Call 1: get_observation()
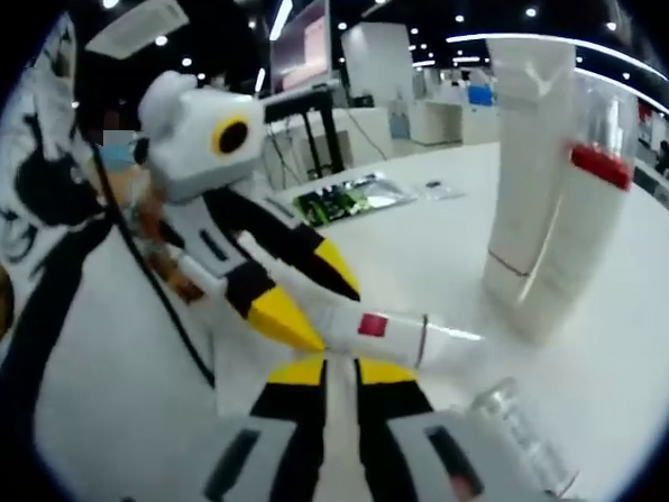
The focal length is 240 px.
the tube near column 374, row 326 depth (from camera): 128 mm
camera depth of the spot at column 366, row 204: 305 mm
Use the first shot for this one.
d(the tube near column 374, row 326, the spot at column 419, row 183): 282 mm
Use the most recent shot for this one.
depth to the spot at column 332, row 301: 189 mm
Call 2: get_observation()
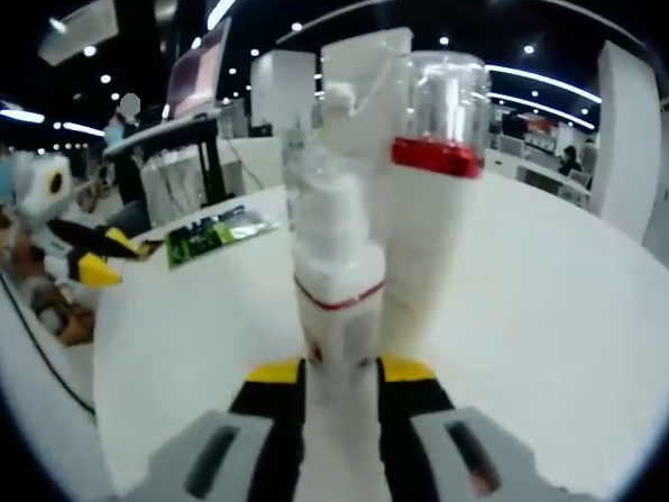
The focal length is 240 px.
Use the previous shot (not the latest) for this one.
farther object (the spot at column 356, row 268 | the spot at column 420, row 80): the spot at column 420, row 80
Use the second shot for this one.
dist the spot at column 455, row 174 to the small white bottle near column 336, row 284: 60 mm
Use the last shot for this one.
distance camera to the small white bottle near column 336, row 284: 84 mm
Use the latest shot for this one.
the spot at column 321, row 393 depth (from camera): 128 mm
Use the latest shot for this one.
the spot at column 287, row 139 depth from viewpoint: 3553 mm
